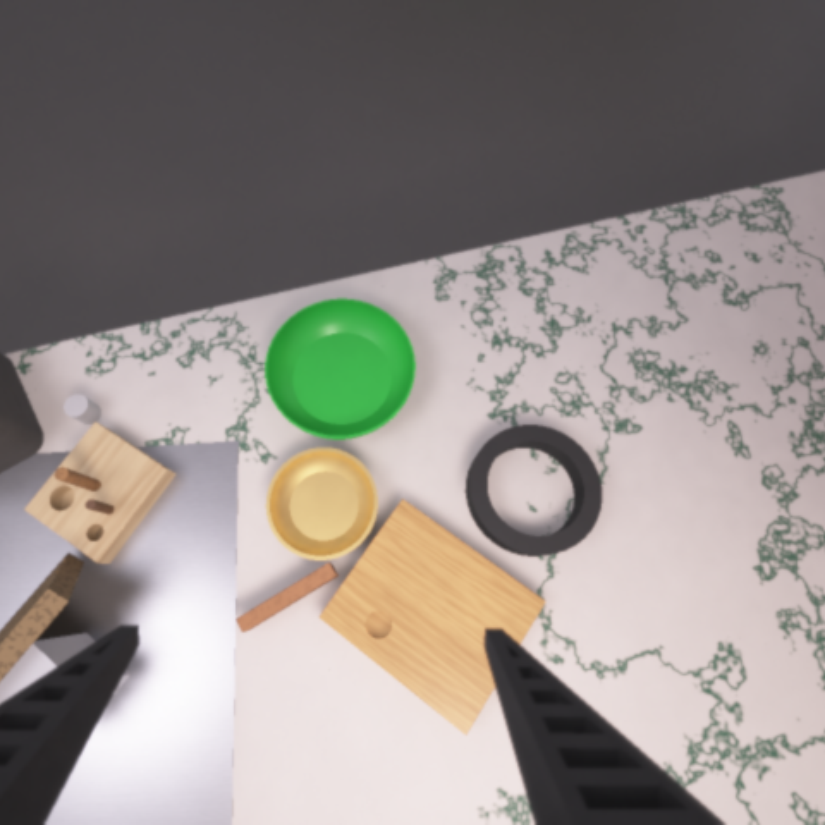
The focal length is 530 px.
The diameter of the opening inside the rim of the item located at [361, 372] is 5 inches.
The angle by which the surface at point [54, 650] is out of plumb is 1 deg.
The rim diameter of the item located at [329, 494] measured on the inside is 3 inches.
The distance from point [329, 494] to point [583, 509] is 8 inches.
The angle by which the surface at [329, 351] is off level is 0 deg.
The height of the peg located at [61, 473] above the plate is 2 inches.
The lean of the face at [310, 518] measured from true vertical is 90 deg.
